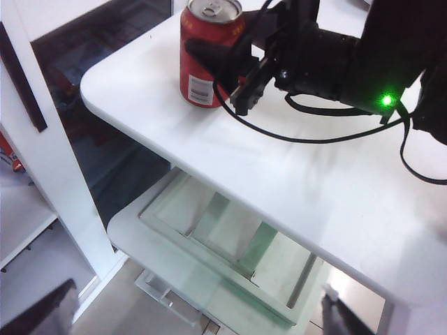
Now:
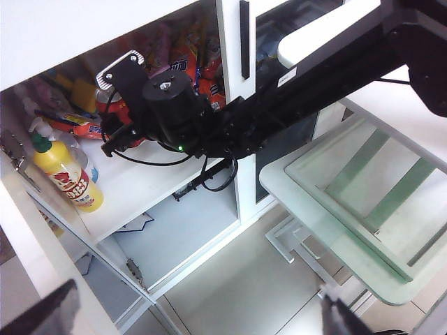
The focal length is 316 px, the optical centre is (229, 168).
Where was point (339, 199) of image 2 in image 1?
[209, 244]
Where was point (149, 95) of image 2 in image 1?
out of view
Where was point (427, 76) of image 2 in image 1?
moved
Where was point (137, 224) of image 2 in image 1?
out of view
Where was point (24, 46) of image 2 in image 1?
out of view
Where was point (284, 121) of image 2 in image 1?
moved
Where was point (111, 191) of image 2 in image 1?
out of view
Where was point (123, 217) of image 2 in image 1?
out of view
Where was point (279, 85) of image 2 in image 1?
moved
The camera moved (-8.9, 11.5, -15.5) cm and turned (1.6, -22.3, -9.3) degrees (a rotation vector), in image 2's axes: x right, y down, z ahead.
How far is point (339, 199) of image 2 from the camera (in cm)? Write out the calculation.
In image 1: (209, 244)
Lens distortion: small
With the camera's turn undone = (209, 244) rotated by (-1.6, 22.3, 9.3) degrees = (322, 263)
Parallax in y = 263 − 199 = 64 px
Pixels from centre = 263 − 168 = 95 px
Depth = (focal length × move down − pixels from centre × move ahead) / parallax = (316 × 11.5 − 95 × (-15.5)) / 64 = (3634 − (-1472.5)) / 64 = 5106.5 / 64 = 79.8 cm
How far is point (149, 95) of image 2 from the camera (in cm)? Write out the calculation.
In image 1: out of view, so can't triangulate
Depth by eye ≈ 38.6 cm
